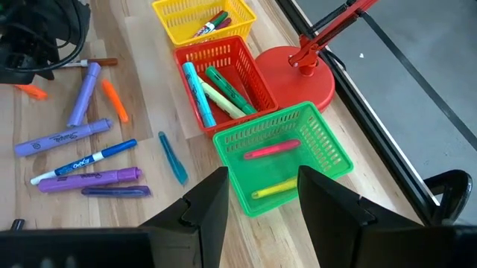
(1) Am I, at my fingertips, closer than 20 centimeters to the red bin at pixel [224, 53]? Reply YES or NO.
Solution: NO
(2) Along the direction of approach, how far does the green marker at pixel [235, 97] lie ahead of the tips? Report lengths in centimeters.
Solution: 28.3 centimeters
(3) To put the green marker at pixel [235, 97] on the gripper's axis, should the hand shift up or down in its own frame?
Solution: down
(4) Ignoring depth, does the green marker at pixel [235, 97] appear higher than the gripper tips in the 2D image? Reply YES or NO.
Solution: YES
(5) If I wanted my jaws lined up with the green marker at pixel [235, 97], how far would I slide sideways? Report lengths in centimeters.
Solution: left: 2.3 centimeters
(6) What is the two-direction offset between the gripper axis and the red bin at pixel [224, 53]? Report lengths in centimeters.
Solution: left: 4.3 centimeters and up: 4.0 centimeters
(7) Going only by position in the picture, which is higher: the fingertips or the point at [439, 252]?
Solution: the fingertips
